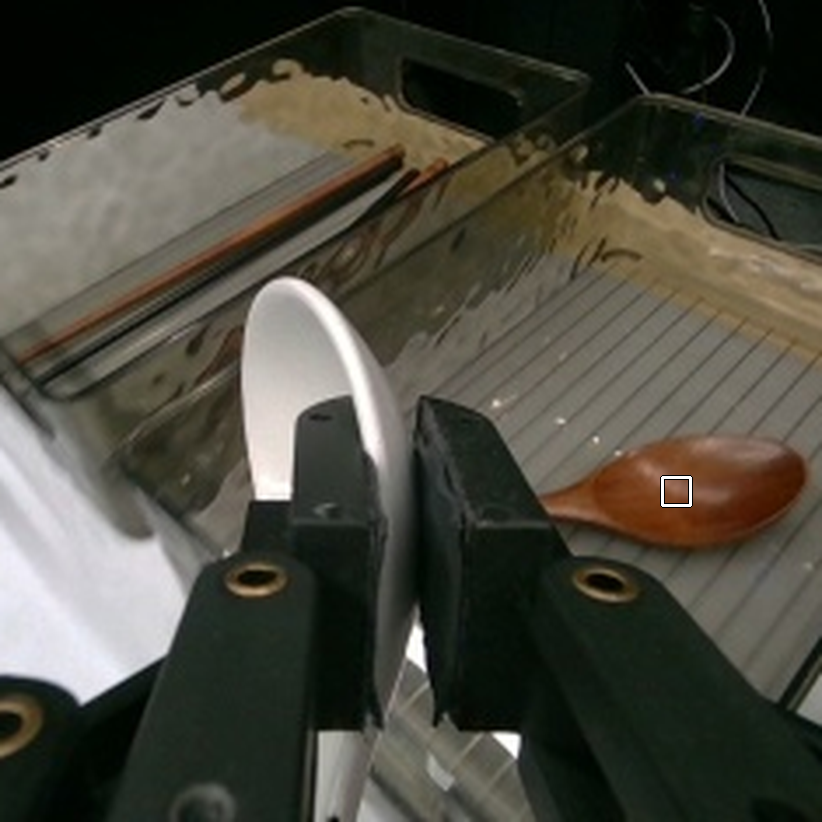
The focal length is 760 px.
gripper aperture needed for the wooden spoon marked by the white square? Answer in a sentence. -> It measures about 36 mm.
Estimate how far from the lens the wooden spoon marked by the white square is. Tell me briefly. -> Around 239 mm.
